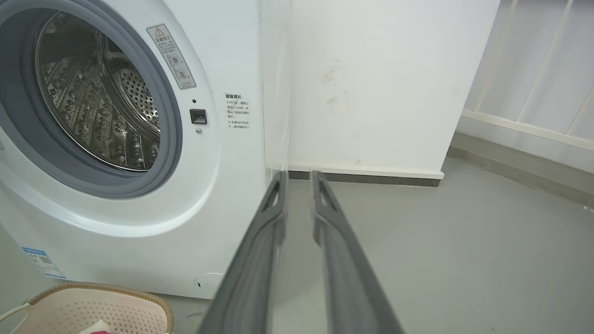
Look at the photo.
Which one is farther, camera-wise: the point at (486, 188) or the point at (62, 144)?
the point at (486, 188)
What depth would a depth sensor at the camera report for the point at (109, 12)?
28 cm
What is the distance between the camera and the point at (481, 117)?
133 cm
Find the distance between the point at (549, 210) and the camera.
89 cm
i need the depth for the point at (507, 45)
114 cm
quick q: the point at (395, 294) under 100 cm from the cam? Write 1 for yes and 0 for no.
1
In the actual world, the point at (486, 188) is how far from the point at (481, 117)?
53 cm
